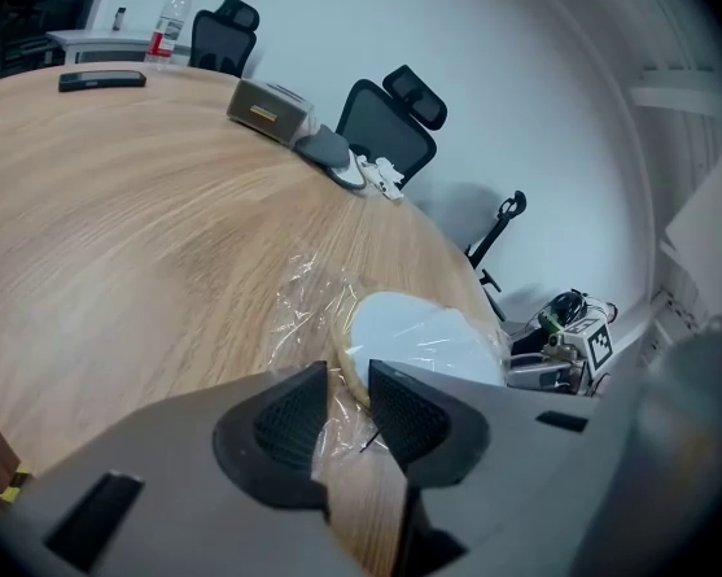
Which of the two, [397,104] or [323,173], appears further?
[397,104]

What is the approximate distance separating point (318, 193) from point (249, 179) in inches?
3.76

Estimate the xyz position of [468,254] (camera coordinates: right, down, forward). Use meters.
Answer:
(0.798, -0.236, 1.354)

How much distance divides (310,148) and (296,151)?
2.4 cm

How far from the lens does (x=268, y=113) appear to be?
20.8cm

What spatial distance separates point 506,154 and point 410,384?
168.1cm

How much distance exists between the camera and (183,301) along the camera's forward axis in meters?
0.078

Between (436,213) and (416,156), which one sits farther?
(436,213)

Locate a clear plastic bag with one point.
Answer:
(315, 294)

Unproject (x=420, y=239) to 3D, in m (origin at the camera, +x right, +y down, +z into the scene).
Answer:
(0.137, -0.110, 0.430)

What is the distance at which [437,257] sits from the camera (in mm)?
442

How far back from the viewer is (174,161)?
0.105 meters

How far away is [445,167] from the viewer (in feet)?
3.869

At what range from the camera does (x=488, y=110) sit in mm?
865

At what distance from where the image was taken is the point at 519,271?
1.629 meters

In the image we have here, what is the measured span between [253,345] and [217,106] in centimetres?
39.6

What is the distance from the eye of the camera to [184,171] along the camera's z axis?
0.110 metres

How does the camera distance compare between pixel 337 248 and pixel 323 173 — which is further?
pixel 323 173
